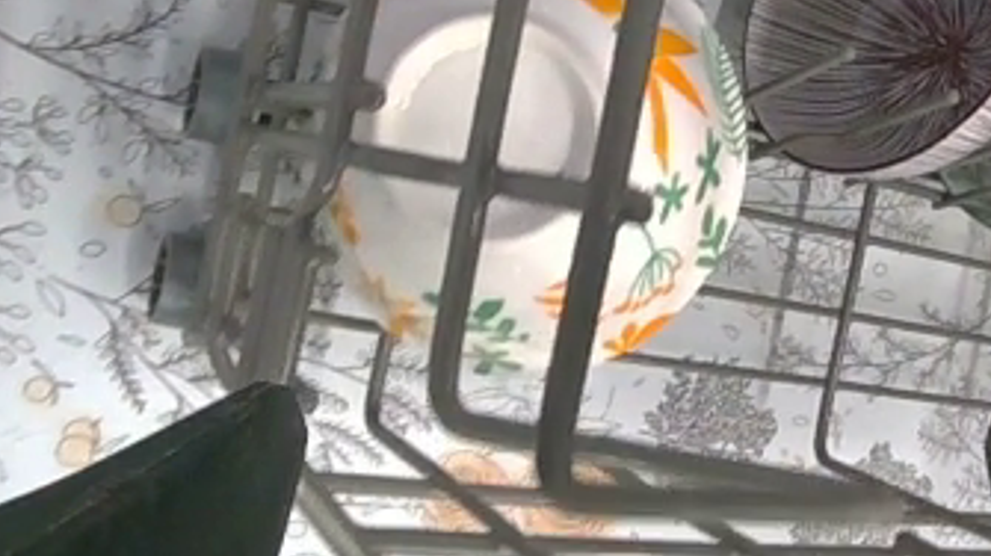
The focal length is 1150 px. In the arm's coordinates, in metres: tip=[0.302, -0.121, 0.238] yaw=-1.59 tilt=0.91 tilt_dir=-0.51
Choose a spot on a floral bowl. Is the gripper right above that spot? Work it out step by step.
Floral bowl: at (389, 220)
Spot straight below the gripper: (255, 252)
Gap right in the image: about 0.010 m
Gap up in the image: about 0.016 m
Image right, in the arm's axes = (cos(yaw), sin(yaw)) = (cos(-1.59), sin(-1.59)) = (-0.019, -1.000)
Image up, in the arm's axes = (-sin(yaw), cos(yaw)) = (1.000, -0.019)
Move = gap right * image right + gap up * image up = 0.010 * (-0.019, -1.000) + 0.016 * (1.000, -0.019) = (0.016, -0.010) m
Target = tip + move = (0.302, -0.121) + (0.016, -0.010) = (0.318, -0.131) m
Distance to move = sqrt(0.016^2 + (-0.010)^2) = 0.019 m
Lined up (within 0.02 m)? 0.019 < 0.02, so yes
